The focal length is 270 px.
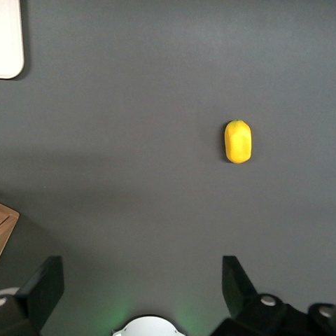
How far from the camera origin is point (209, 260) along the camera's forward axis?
612 millimetres

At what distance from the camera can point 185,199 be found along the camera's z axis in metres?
0.563

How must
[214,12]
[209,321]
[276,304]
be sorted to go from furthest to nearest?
[209,321]
[214,12]
[276,304]

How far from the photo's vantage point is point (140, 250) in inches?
23.34

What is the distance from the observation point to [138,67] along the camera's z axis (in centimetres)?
48.0

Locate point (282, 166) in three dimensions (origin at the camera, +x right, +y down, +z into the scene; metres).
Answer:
(0.232, -0.002, 0.556)

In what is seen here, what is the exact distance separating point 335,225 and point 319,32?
0.400 meters

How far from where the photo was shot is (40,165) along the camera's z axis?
52.0cm

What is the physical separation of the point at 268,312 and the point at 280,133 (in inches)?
19.51

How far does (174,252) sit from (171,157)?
21.7cm

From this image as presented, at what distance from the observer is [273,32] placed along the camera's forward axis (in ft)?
1.571

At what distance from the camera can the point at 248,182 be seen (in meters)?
0.561

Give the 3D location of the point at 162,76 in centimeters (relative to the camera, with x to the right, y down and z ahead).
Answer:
(-1.1, -16.5, 48.8)

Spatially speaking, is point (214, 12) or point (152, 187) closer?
point (214, 12)

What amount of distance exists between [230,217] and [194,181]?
11.6cm

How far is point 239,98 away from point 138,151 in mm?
214

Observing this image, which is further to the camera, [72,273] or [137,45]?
[72,273]

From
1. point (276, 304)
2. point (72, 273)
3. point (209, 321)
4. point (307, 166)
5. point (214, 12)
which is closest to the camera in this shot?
point (276, 304)

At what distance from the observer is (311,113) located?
1.730 feet

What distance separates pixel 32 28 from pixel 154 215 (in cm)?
41.3

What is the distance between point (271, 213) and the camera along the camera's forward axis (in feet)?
1.924

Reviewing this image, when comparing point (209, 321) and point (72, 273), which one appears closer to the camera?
point (72, 273)

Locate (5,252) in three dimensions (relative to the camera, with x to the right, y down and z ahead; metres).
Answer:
(-0.355, 0.187, 0.572)
